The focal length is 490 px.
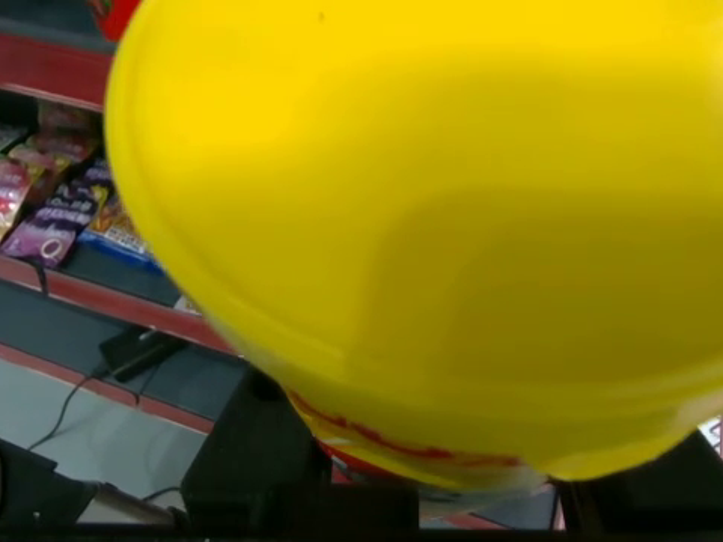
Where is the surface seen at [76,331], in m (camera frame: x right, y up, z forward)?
(-0.673, -0.144, 1.203)

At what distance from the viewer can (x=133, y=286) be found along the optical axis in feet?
2.46

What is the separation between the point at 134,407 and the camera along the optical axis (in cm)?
110.6

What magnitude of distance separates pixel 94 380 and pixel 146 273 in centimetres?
51.7

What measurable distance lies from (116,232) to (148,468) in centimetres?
58.9

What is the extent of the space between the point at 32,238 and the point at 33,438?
623mm

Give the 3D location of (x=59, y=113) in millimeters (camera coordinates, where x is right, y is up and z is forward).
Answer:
(-572, 299, 966)

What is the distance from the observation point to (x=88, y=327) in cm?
120.3

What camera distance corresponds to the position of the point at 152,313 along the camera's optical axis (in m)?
0.74

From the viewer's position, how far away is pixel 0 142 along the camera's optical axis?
0.95 metres

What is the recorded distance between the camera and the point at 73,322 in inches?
47.97

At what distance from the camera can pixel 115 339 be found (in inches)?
44.47

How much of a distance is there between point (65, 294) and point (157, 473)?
19.54 inches

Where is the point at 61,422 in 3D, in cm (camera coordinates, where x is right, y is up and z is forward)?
(-68.9, -34.8, 117.1)

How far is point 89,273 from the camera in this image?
0.77 m

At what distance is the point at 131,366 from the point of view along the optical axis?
3.599 ft
